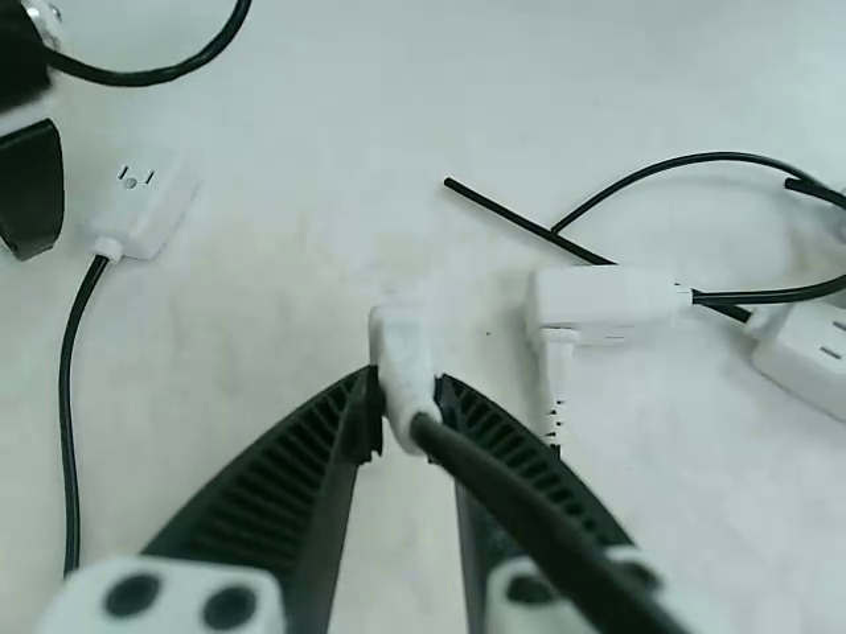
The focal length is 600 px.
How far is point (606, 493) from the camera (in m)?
0.20
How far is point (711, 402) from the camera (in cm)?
21.5
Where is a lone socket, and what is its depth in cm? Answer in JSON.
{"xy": [139, 206], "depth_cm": 25.9}
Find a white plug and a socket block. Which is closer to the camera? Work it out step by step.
White plug: pixel (401, 361), depth ≈ 13.6 cm
Socket block: pixel (808, 355), depth ≈ 20.2 cm
Depths: 13.6 < 20.2
Answer: white plug
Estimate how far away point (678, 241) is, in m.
0.25
